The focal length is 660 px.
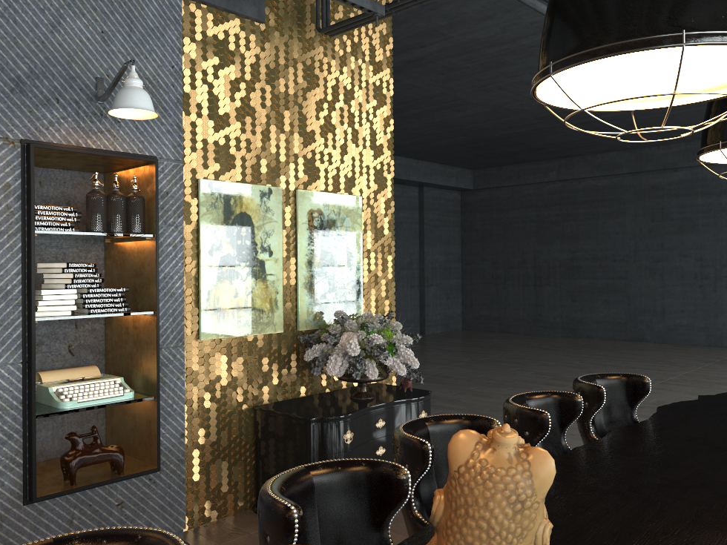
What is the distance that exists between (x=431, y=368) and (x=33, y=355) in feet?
27.7

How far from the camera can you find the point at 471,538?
1.01 metres

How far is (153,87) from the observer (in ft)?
12.6

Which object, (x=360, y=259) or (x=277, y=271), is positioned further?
(x=360, y=259)

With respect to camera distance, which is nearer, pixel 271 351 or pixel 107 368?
pixel 107 368

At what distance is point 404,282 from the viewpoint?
54.5 feet

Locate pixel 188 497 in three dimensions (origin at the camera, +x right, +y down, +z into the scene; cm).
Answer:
(-115, 147, 431)

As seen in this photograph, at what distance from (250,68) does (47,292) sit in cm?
219

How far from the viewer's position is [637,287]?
14.9 m

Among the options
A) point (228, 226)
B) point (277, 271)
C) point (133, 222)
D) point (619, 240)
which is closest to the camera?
point (133, 222)

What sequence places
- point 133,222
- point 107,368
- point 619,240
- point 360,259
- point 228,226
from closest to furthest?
point 133,222 → point 107,368 → point 228,226 → point 360,259 → point 619,240

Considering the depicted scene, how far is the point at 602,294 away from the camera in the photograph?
15.4 metres

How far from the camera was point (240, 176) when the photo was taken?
4.62 meters

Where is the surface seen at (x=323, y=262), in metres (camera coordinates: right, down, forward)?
(-0.32, -0.08, 5.16)

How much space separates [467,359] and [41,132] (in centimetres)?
991

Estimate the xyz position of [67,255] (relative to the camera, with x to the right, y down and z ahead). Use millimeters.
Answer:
(-1835, -106, 4060)

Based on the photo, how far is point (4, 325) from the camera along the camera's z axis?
3.25 meters

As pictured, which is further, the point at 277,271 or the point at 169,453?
the point at 277,271

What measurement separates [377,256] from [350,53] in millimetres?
1714

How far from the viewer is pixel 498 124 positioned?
12.1 metres

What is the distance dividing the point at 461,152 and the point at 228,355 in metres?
11.4

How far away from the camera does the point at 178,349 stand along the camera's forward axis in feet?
13.0

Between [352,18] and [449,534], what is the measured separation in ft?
14.2
